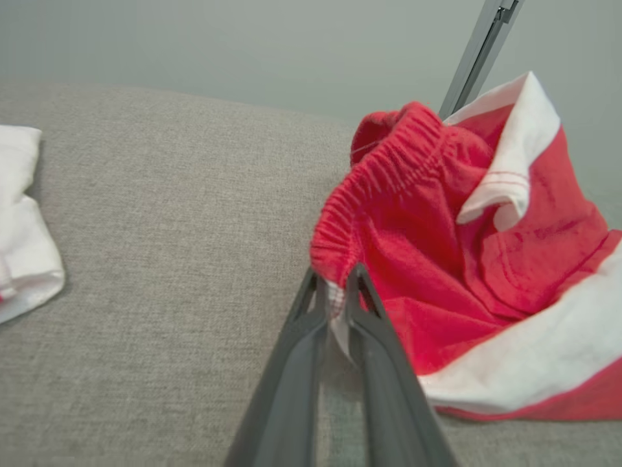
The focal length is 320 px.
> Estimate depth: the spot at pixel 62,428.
around 98 mm
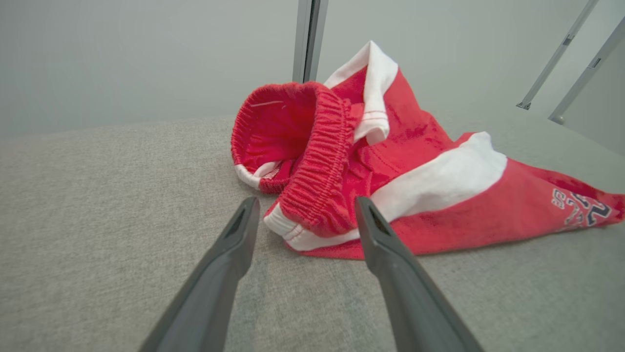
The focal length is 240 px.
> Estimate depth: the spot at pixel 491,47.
around 724 mm
